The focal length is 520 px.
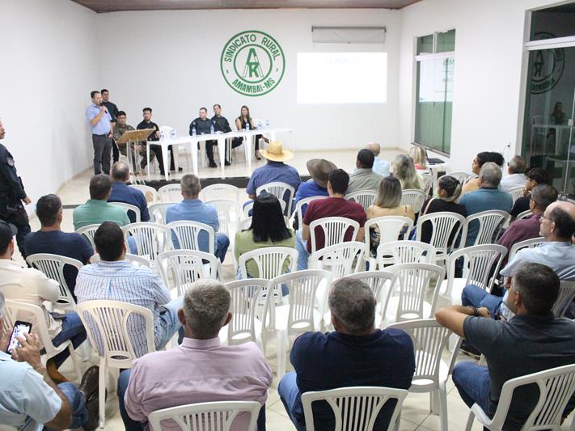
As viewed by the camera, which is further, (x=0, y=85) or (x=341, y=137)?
(x=341, y=137)

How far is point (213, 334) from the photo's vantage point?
1.88 m

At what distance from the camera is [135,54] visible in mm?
11821

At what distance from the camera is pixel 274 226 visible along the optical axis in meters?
3.45

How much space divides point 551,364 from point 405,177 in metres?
3.33

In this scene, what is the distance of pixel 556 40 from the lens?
631 centimetres

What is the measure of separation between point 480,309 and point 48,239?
2.55 m

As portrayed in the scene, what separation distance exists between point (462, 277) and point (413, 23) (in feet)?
28.7

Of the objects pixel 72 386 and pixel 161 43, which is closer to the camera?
pixel 72 386

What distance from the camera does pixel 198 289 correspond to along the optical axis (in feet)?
6.24

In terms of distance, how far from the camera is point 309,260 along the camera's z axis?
12.9ft

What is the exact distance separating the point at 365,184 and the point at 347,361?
341cm

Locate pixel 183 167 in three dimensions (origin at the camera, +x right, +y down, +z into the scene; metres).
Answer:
(-2.12, -0.97, 10.72)

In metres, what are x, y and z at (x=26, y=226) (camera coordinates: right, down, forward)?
(-2.62, 0.11, 5.31)

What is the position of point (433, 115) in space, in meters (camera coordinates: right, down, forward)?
(3.02, -2.07, 10.77)

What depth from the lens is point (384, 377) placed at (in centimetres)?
190

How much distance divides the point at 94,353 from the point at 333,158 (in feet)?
28.5

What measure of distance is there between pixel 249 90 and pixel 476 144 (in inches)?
228

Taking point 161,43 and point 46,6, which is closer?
point 46,6

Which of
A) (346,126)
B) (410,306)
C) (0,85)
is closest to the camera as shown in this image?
(410,306)

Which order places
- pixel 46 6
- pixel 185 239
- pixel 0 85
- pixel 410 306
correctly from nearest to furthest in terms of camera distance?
pixel 410 306, pixel 185 239, pixel 0 85, pixel 46 6

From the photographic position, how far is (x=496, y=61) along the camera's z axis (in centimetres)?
760

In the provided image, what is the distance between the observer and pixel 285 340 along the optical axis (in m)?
3.09
